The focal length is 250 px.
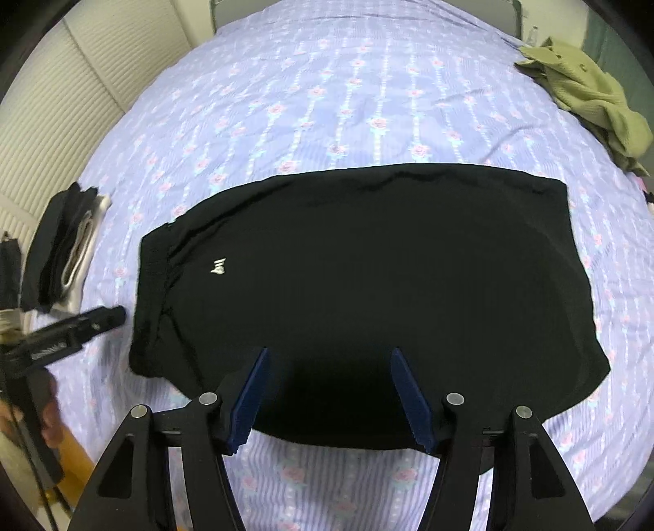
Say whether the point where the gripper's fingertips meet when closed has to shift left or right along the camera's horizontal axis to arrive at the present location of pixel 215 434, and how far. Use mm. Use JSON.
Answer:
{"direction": "left", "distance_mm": 35}

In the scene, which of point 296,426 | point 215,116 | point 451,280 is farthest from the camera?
point 215,116

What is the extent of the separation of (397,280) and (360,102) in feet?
0.921

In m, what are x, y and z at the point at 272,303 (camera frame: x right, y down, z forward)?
(-0.050, 0.019, 0.214)

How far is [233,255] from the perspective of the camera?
8.92 inches

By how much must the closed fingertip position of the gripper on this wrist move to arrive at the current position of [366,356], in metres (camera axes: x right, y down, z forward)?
(0.028, 0.025, 0.069)

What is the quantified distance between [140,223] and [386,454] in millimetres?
428

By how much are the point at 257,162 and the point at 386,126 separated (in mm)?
174

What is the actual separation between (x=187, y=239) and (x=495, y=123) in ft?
1.518

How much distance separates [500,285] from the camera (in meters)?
0.204

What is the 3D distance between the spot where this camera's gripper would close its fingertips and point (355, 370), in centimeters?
7.6

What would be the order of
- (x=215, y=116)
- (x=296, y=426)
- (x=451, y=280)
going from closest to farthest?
(x=296, y=426) → (x=451, y=280) → (x=215, y=116)

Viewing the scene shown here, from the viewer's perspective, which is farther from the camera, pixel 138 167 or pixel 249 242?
pixel 138 167

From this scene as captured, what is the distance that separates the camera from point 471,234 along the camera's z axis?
220mm

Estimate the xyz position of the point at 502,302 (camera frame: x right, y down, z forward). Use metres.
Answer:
(0.165, 0.020, 0.200)

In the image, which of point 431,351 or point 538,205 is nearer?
point 431,351

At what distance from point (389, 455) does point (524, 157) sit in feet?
1.352

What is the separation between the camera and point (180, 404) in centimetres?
21.5

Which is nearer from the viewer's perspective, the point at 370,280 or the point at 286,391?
the point at 286,391

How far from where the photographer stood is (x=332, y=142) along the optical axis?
0.280 m

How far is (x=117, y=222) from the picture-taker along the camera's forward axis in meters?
0.311

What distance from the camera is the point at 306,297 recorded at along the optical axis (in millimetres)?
216

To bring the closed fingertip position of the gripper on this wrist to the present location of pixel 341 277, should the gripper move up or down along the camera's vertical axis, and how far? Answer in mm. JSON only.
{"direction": "up", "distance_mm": 40}

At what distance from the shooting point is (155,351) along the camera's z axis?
196 mm

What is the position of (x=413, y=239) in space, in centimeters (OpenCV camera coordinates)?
(7.8, -3.8, 22.4)

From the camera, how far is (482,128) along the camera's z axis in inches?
10.74

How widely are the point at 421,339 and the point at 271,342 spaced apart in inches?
5.01
